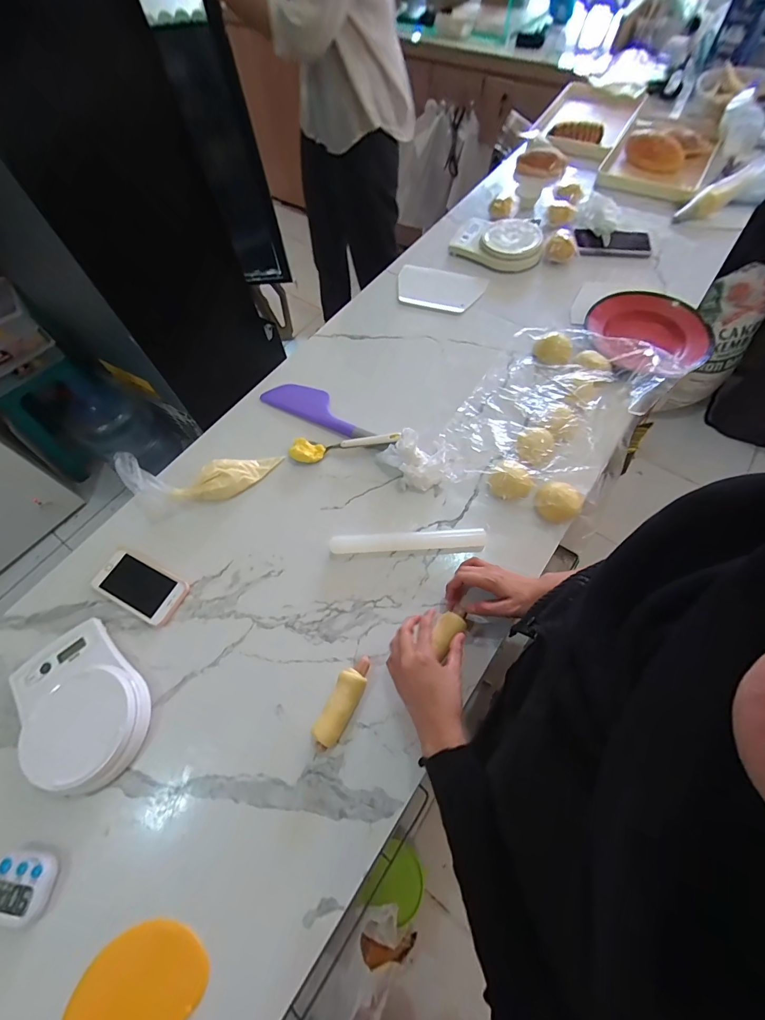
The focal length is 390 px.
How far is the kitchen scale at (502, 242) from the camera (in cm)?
87.1
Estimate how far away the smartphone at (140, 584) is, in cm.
57.4
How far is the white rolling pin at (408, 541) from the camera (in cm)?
57.8
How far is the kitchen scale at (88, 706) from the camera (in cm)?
49.5
